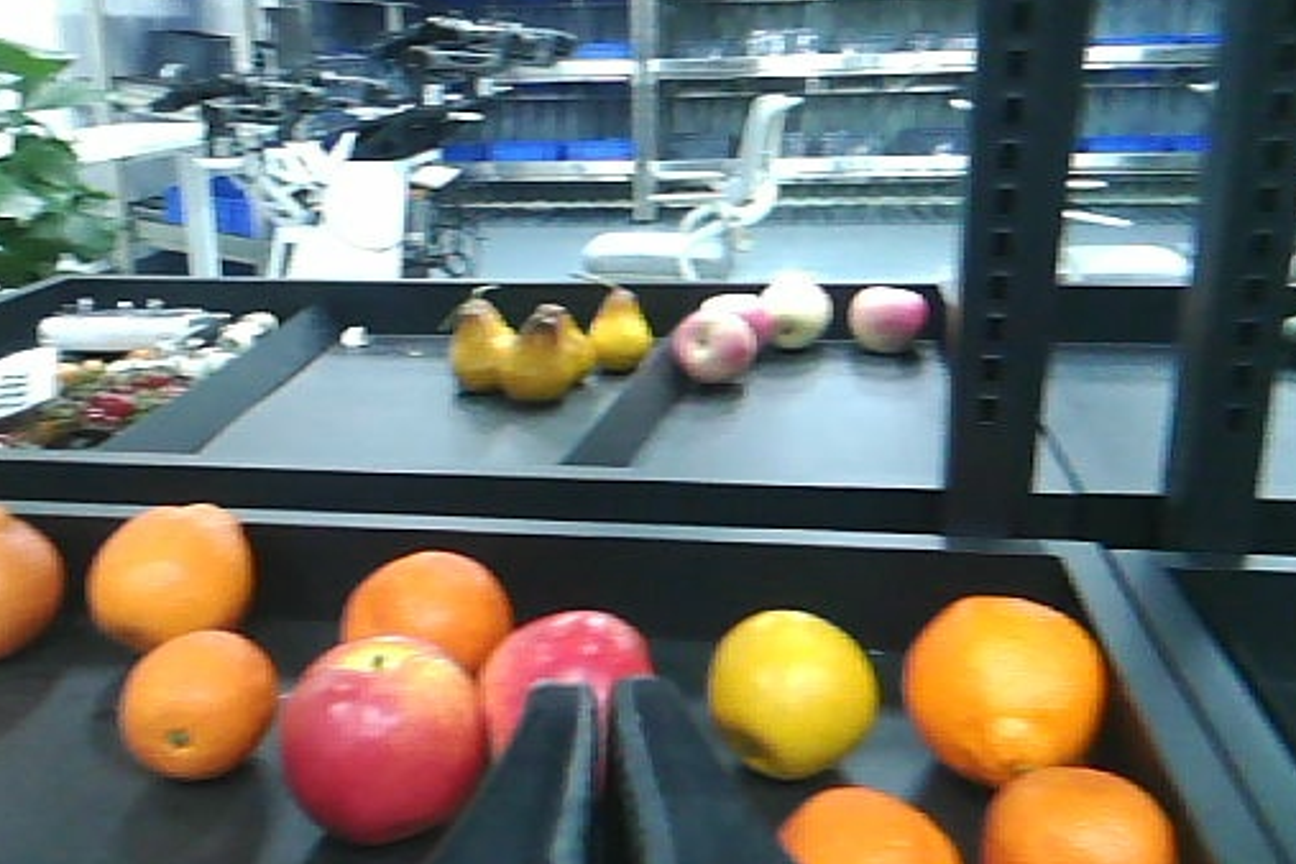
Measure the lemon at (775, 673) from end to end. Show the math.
True size ≈ 8.0 cm
Endpoints: (736, 627), (844, 753)
Size in pixels = √((844 - 736)² + (753 - 627)²) = 166 px
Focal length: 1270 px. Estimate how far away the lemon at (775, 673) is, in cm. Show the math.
Depth = focal length · true size / size in pixels = 1270 · 8.0 / 166 = 61.2 cm
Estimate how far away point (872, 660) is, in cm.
76.7
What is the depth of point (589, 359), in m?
1.351
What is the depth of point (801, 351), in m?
1.460
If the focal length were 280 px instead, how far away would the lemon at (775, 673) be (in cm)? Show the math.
Depth = focal length · true size / size in pixels = 280 · 8.0 / 166 = 13.5 cm
